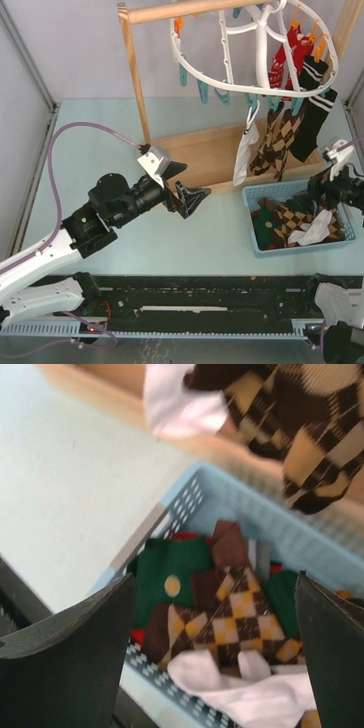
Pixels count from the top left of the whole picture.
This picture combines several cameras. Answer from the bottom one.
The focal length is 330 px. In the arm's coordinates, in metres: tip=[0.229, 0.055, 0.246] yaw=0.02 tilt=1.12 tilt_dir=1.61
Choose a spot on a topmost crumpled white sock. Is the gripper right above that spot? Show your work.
Topmost crumpled white sock: at (235, 701)
Going straight down, the gripper lands at: (221, 604)
Error right in the image ≈ 0.013 m
Error up in the image ≈ -0.084 m
Image right, in the arm's axes = (cos(yaw), sin(yaw)) = (cos(0.02), sin(0.02)) = (1.000, 0.020)
Image up, in the arm's axes = (-sin(yaw), cos(yaw)) = (-0.020, 1.000)
Move = error right × image right + error up × image up = 0.013 × (1.000, 0.020) + (-0.084) × (-0.020, 1.000) = (0.015, -0.084) m
Goal = tip + move = (0.229, 0.055) + (0.015, -0.084) = (0.244, -0.029) m
Distance to move = √(0.015² + (-0.084)²) = 0.085 m
Lined up (within 0.02 m)? 0.085 ≥ 0.02, so no
